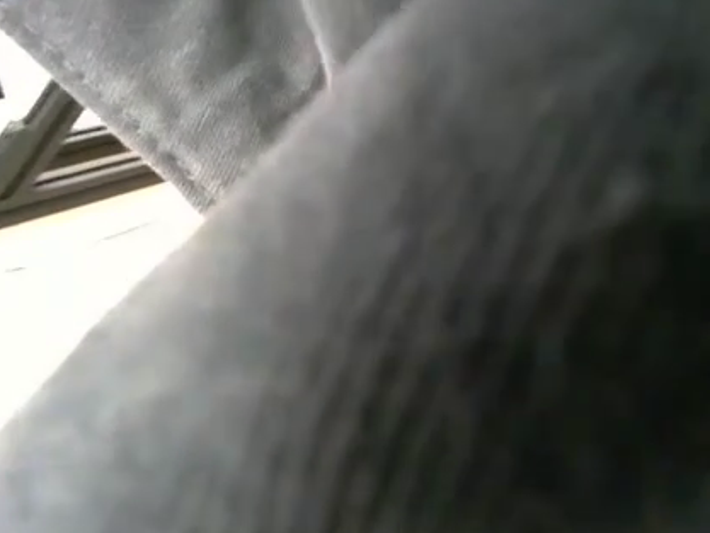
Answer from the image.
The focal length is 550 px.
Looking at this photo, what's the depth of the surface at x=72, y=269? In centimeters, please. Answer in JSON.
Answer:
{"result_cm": 37.9}
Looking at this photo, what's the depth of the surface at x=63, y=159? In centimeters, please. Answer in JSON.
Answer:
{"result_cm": 42.8}
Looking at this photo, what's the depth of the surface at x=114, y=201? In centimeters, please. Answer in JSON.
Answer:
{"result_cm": 42.9}
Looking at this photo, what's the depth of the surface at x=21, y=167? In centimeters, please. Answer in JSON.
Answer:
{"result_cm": 39.4}
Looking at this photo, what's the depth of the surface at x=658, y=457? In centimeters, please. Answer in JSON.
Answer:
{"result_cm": 4.9}
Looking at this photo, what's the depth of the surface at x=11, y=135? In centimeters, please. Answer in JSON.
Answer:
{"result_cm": 38.7}
